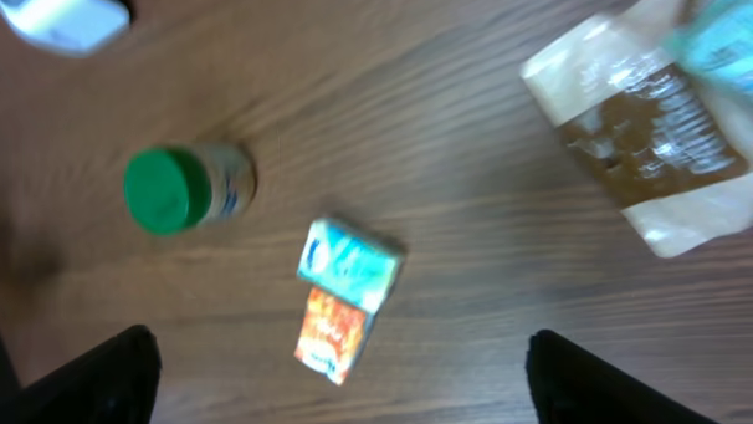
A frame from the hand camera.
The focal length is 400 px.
If this camera image were flipped horizontally twice, which side of the white scanner would the green-lidded jar be on: right or left?
[a] right
[b] left
a
With a left-right mirroring error, which side of the gripper would the white scanner show up on in the camera image, right or left?
[a] right
[b] left
a
Would packing the green-lidded jar away shrink the tally of items right of the gripper in the camera's view?
[a] yes
[b] no
b
